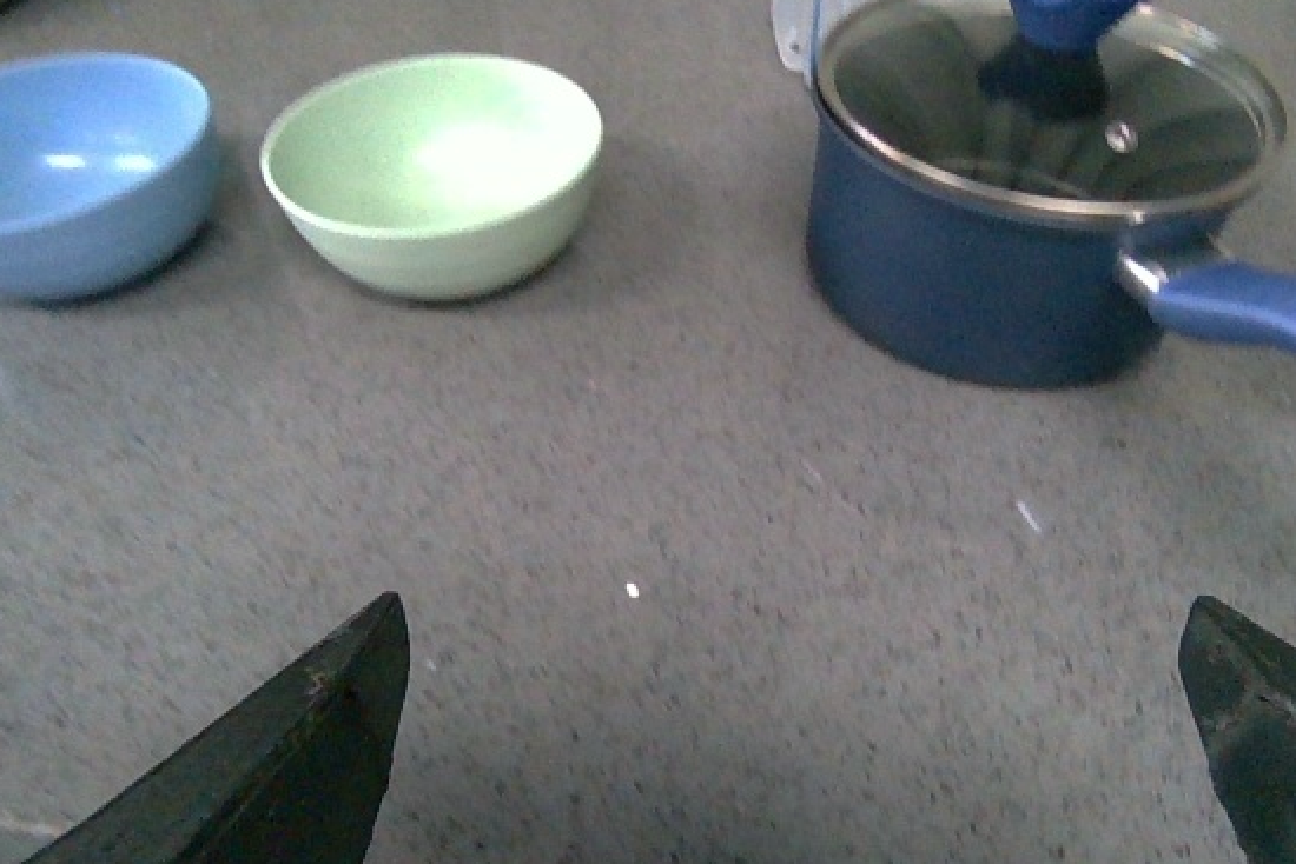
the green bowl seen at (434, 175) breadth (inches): 5
